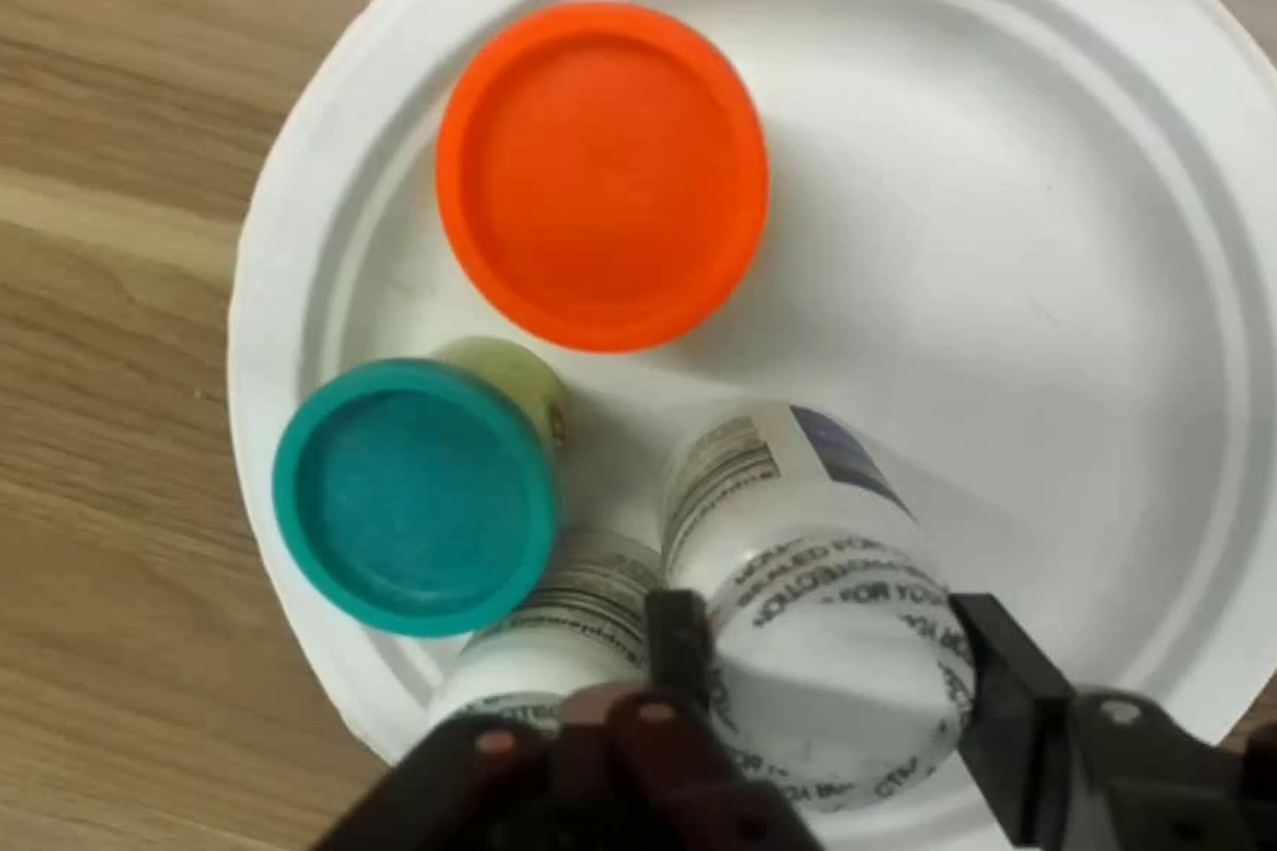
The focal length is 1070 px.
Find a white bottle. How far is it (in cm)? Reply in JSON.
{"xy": [842, 692], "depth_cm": 15.1}
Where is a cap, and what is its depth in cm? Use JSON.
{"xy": [603, 162], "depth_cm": 15.8}
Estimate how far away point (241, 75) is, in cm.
21.7
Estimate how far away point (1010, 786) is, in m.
0.14
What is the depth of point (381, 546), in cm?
19.1
